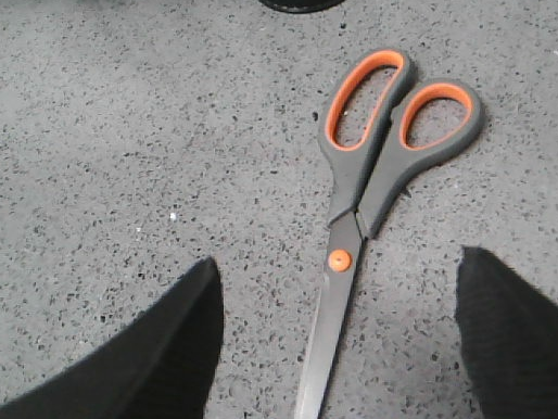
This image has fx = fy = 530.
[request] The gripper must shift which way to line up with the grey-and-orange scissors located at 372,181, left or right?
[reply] Right.
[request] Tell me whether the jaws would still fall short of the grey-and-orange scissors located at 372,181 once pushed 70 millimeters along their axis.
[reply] Yes.
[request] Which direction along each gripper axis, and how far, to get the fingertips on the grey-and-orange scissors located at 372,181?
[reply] 15 millimeters right, 31 millimeters down and 131 millimeters forward.
